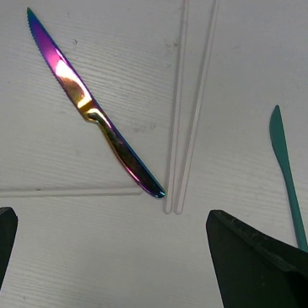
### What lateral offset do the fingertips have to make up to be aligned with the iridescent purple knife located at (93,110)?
Maybe 2.3 cm to the left.

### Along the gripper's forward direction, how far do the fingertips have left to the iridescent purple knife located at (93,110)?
16.4 cm or so.

